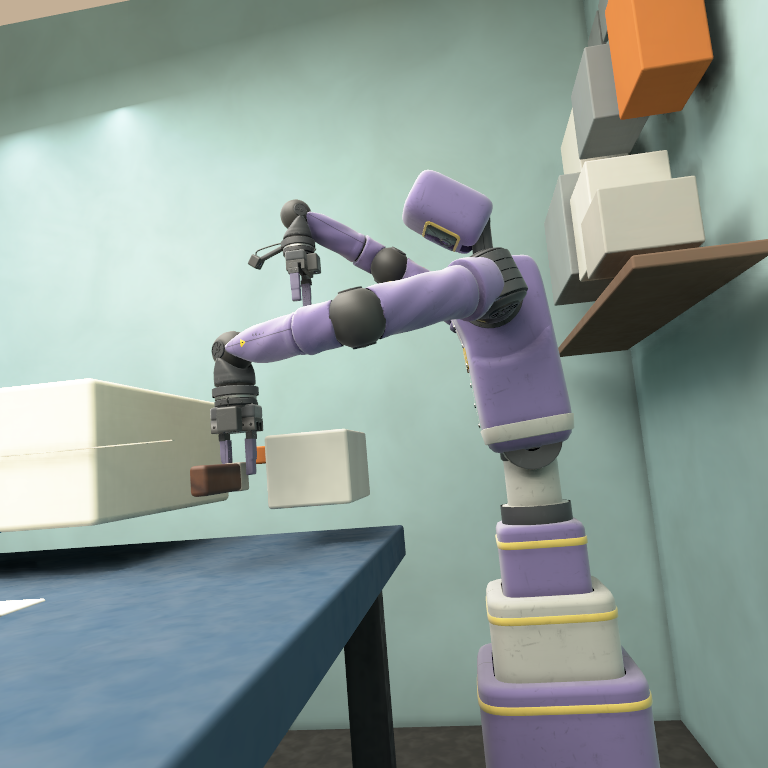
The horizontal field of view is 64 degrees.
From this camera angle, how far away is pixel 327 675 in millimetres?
2061

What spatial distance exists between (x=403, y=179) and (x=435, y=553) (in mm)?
1327

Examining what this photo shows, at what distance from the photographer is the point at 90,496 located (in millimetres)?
856

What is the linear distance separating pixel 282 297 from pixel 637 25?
1418 millimetres

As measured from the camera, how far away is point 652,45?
3.797ft

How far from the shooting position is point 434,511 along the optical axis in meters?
2.07

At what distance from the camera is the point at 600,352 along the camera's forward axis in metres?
1.92

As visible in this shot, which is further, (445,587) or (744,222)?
(445,587)

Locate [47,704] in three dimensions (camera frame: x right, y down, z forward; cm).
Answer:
(-19.9, 18.9, 36.1)

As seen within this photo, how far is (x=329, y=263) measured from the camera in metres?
2.22

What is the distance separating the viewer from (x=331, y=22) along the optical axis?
2331 mm

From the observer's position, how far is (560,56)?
86.07 inches

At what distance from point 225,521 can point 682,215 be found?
1.72 m

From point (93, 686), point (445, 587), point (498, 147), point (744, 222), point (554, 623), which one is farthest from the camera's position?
point (498, 147)

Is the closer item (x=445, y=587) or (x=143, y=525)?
(x=445, y=587)

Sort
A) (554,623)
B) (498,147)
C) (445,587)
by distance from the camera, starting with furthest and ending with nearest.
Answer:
1. (498,147)
2. (445,587)
3. (554,623)

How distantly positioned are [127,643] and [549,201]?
201.1 centimetres

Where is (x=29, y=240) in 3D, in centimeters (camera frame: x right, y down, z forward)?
(-140.1, -56.7, 241.4)

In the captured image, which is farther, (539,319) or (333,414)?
(333,414)

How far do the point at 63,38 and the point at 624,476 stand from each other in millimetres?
2753

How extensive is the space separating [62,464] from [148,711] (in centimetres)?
62.6

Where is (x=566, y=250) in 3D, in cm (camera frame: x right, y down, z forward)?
(47.5, -34.7, 158.9)

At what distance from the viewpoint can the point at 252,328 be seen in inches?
34.94
